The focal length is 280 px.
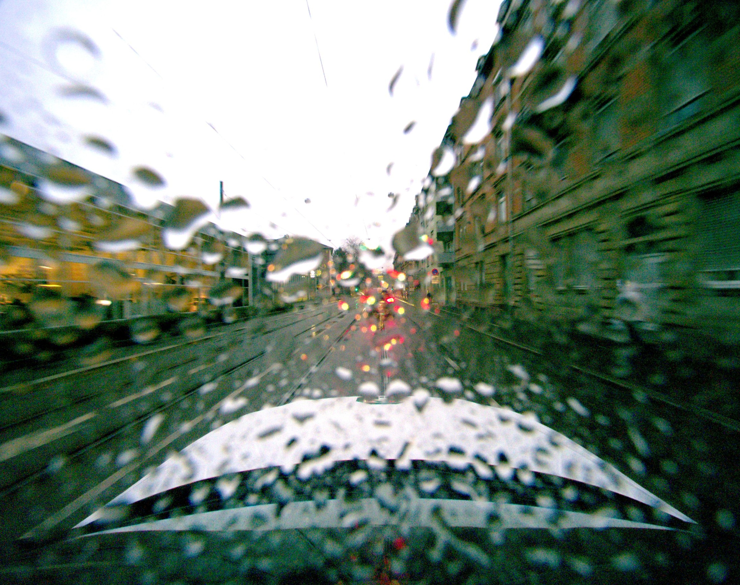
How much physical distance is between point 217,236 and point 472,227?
65.8ft

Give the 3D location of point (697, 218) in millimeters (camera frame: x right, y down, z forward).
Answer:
(7061, -1554, 6068)

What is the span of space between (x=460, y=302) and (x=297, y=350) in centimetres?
1853

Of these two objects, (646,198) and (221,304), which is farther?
(221,304)

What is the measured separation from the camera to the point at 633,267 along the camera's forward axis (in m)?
7.74

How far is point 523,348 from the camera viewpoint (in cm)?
735

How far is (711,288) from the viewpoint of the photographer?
18.7 ft

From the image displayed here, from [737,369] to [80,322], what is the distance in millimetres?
21609

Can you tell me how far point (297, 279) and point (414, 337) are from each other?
38264 millimetres

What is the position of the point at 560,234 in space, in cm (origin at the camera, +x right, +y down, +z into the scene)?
(692, -207, 1036)

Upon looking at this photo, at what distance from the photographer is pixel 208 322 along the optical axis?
13682mm

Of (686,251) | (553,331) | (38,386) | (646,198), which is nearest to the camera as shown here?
(38,386)

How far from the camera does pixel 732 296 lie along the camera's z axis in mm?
5396

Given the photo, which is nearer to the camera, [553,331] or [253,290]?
[553,331]

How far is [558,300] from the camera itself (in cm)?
1052

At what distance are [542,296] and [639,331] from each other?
5310mm

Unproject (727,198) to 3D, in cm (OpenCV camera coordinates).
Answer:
(708, -183, 557)

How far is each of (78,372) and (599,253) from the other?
44.3ft

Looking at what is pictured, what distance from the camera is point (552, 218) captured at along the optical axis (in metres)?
10.4

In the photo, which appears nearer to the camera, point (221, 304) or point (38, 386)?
point (38, 386)

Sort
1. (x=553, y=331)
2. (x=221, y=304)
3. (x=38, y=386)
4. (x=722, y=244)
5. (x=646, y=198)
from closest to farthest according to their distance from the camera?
(x=38, y=386) < (x=722, y=244) < (x=646, y=198) < (x=553, y=331) < (x=221, y=304)

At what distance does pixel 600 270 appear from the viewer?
8.38m

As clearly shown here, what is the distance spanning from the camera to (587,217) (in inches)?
351
